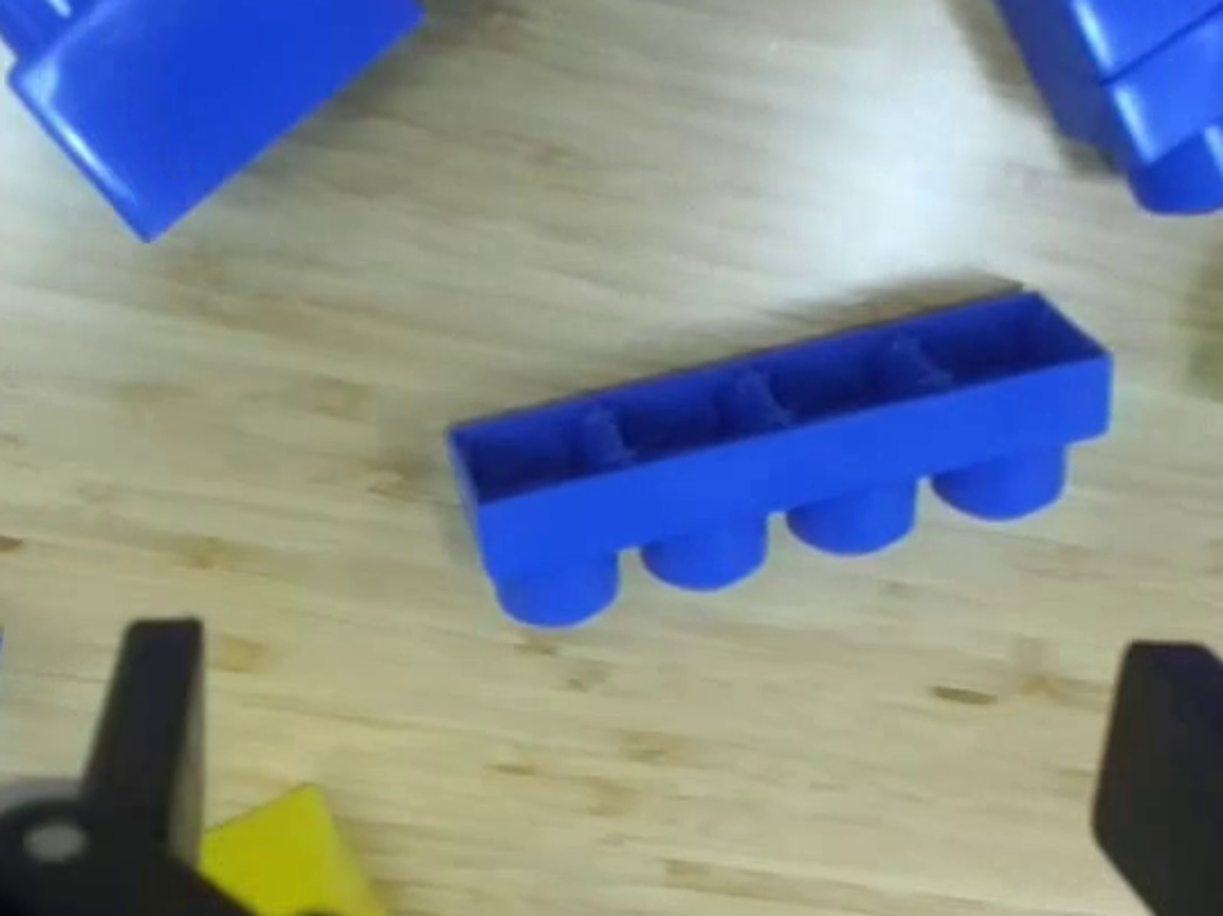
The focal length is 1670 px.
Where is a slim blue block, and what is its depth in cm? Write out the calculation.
Pixel: (776, 448)
Edge pixels: (474, 535), (1112, 380)
Apparent size = sqrt((1112 - 474)**2 + (535 - 380)**2) = 657 px
Real size ~ 12.7 cm
Depth = focal length * real size / apparent size = 1670 * 12.7 / 657 = 32.3 cm
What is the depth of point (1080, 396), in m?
0.324
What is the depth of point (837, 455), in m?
0.325
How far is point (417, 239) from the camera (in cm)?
33.3
